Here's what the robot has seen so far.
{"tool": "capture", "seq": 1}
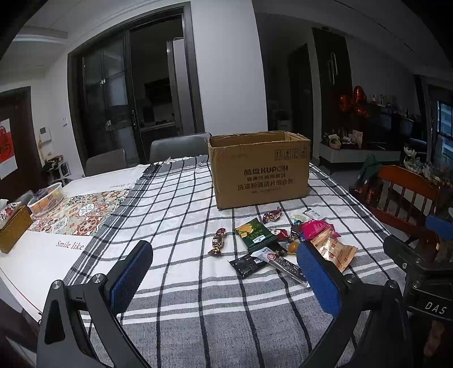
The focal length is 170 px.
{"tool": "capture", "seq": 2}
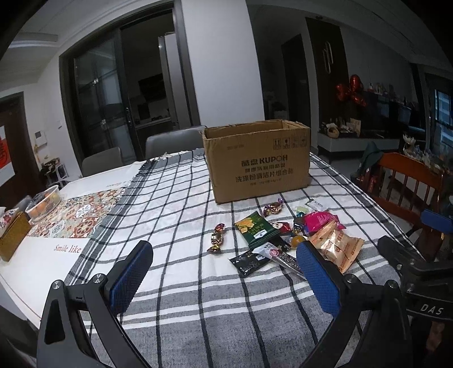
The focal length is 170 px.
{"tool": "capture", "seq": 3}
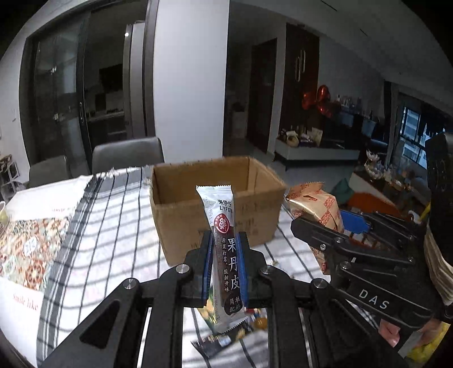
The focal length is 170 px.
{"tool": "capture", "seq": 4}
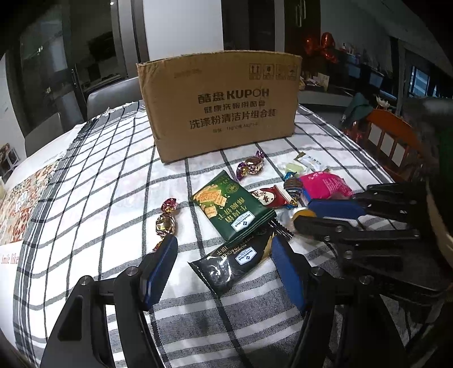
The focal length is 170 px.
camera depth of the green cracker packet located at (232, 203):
16.4 cm
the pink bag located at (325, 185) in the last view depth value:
17.4 cm
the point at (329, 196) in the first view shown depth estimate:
40.9 cm
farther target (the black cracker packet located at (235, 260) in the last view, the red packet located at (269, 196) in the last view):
the red packet
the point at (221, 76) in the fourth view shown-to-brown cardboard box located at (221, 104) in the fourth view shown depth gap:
3.0 cm
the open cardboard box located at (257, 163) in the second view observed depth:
35.5 cm
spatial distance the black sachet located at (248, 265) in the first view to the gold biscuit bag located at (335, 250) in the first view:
14.4 cm
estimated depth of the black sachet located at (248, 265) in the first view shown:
25.6 cm
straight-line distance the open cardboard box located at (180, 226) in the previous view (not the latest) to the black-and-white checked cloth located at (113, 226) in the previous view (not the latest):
26.2 cm
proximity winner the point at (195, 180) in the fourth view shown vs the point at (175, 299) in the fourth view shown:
the point at (175, 299) in the fourth view shown
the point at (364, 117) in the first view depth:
177.0 cm
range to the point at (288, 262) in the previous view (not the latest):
33.4 cm
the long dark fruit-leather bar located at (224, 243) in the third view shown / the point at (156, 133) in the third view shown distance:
144.9 cm
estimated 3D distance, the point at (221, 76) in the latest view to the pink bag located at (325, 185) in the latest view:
18.1 cm
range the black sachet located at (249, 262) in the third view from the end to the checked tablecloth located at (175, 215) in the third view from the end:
21.3 cm
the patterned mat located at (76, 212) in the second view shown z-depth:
47.3 cm
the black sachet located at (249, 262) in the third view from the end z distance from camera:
24.1 cm
